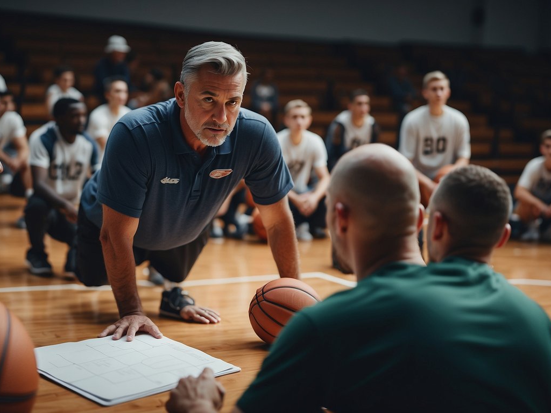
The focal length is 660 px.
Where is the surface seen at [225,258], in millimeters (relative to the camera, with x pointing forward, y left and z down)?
(5321, 401, 422)

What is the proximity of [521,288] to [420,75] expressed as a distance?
923 centimetres

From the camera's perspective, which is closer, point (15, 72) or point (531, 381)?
point (531, 381)

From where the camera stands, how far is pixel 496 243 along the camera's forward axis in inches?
63.1

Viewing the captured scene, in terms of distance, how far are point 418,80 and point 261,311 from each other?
10.7 metres

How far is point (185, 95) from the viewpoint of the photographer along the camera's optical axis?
2.82 m

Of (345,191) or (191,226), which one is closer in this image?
(345,191)

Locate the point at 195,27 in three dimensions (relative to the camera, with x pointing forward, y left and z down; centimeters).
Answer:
(1232, 150, -335)

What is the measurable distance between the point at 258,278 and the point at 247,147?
173 centimetres

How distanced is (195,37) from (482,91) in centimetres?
562

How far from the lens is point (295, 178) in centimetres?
668

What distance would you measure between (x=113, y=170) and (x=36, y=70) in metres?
7.94

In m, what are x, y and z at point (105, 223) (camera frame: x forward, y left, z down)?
(2.85, 0.74, 0.08)

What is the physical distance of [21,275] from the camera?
4451 mm

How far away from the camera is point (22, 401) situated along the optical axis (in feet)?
6.08

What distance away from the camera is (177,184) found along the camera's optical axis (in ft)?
9.70

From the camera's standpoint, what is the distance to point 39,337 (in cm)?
298

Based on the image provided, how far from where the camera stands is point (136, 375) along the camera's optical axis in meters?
2.37

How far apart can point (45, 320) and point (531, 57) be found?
1412 centimetres

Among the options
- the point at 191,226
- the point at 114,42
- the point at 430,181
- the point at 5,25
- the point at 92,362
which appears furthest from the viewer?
the point at 5,25

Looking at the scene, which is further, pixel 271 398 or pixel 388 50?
pixel 388 50

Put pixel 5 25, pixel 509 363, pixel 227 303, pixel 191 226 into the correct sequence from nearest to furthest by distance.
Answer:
pixel 509 363
pixel 191 226
pixel 227 303
pixel 5 25

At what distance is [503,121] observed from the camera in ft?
40.7
